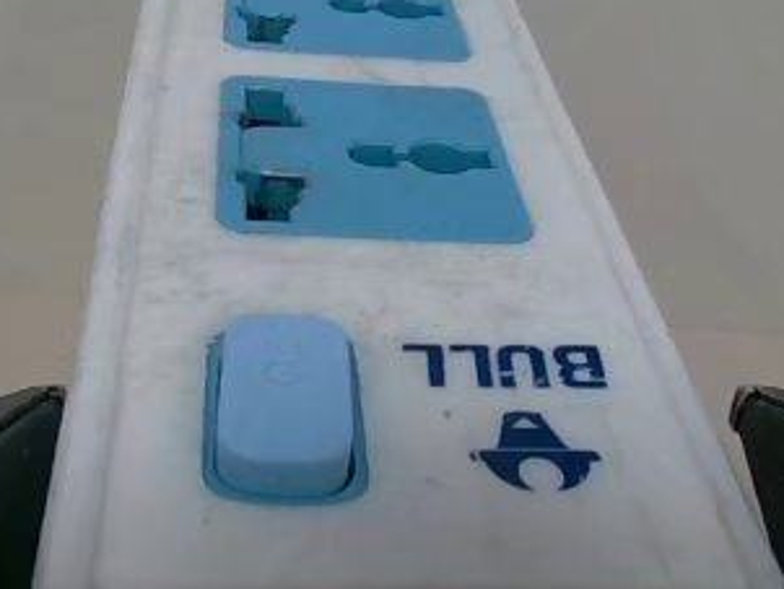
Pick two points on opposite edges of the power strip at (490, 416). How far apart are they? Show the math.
Real span: about 5.4 cm
Edges: (78, 346), (725, 457)
Span in the image = sqrt((725 - 78)^2 + (457 - 346)^2) = 656 px
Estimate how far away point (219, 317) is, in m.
0.090
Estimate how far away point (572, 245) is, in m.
0.102
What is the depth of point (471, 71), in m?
0.129
